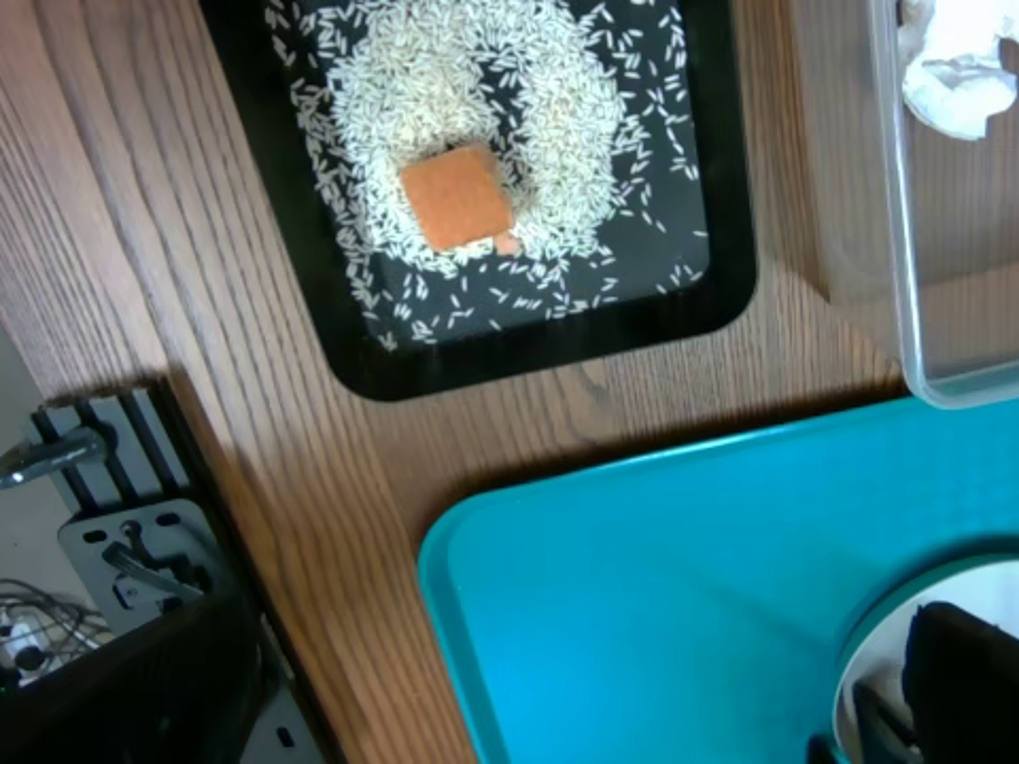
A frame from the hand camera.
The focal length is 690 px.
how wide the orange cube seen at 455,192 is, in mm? Approx. 36mm.
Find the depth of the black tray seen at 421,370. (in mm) Approx. 325mm.
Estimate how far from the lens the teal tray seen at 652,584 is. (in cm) Approx. 39.3cm.
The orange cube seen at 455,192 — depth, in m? Approx. 0.281m.
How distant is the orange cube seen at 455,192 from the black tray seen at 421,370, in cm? Approx. 8.8cm.
